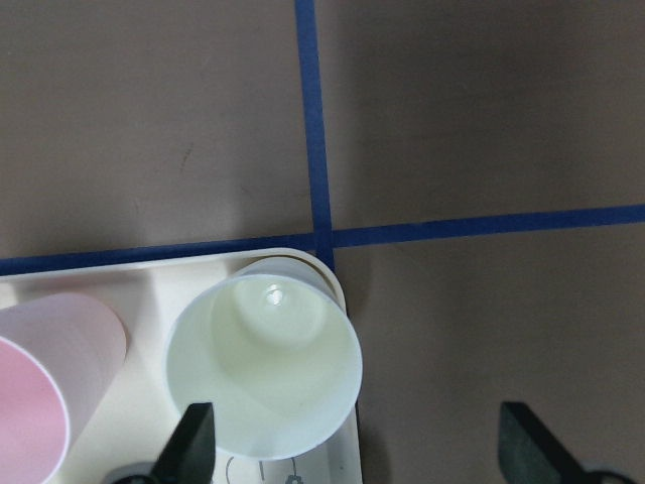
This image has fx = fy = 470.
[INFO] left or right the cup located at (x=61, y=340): Left.
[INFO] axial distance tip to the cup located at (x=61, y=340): 1.7 in.
